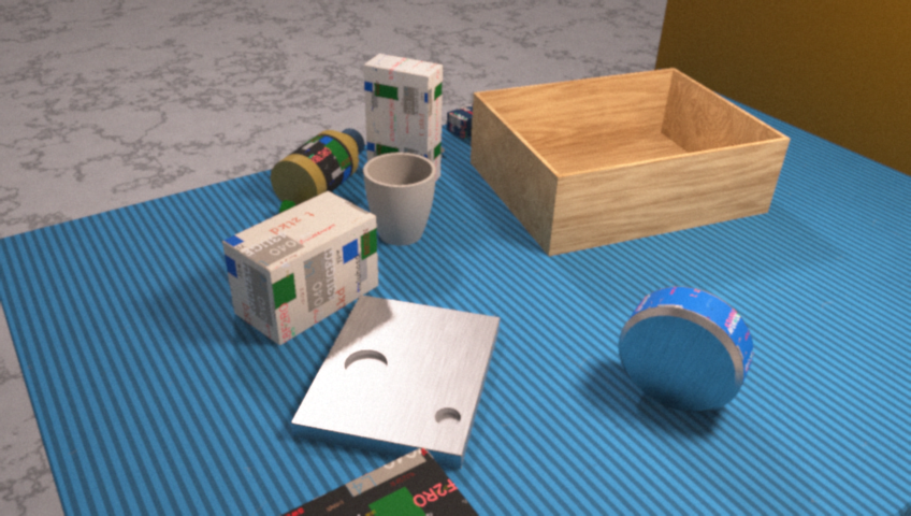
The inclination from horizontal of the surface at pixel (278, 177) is 90°.
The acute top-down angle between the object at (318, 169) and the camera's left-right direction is 66°.
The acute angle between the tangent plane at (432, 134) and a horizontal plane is 90°.
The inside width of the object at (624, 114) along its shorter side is 0.183 meters.
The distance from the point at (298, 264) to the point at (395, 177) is 0.180 meters.
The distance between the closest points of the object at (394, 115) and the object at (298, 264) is 0.147 meters.
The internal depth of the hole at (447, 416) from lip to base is 0.005 meters.
